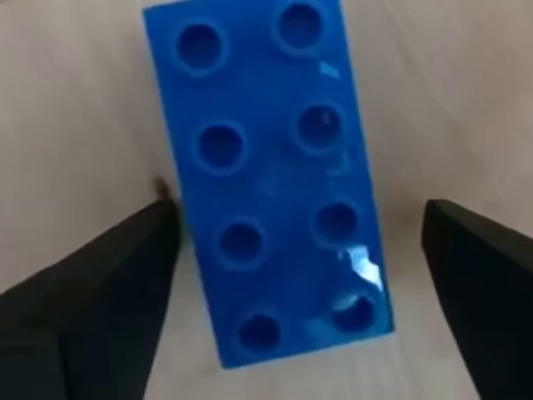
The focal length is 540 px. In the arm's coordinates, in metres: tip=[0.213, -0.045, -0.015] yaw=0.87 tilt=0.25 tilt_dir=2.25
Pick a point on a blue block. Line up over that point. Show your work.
Blue block: at (249, 43)
Where the gripper would land: (298, 220)
Gap right in the image ≈ -0.011 m
Gap up in the image ≈ 0.034 m
Image right, in the arm's axes = (cos(yaw), sin(yaw)) = (cos(0.87), sin(0.87)) = (0.645, 0.764)
Image up, in the arm's axes = (-sin(yaw), cos(yaw)) = (-0.764, 0.645)
Move = gap right * image right + gap up * image up = -0.011 * (0.645, 0.764) + 0.034 * (-0.764, 0.645) = (-0.033, 0.014) m
Target = tip + move = (0.213, -0.045) + (-0.033, 0.014) = (0.180, -0.031) m
Distance to move = sqrt((-0.033)^2 + 0.014^2) = 0.036 m
Lined up before moving (within 0.02 m)? 0.036 >= 0.02, so no
